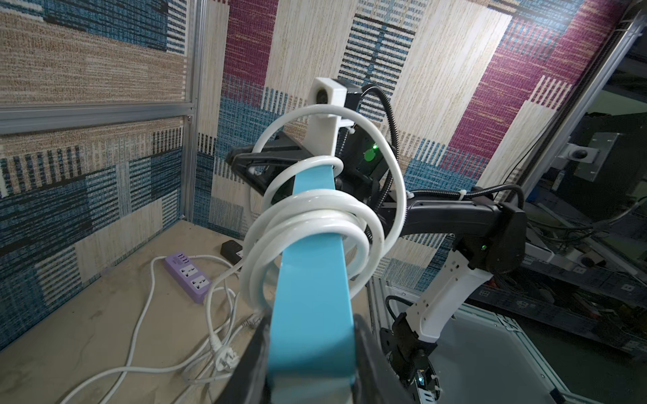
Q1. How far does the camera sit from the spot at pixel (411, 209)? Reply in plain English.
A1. 35.6 cm.

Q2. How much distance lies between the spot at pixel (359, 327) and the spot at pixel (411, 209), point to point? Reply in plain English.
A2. It comes to 30.7 cm.

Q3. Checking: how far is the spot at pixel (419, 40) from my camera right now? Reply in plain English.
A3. Roughly 58.2 cm from the viewpoint.

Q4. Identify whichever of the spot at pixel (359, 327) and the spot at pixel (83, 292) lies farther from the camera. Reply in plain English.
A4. The spot at pixel (83, 292) is farther.

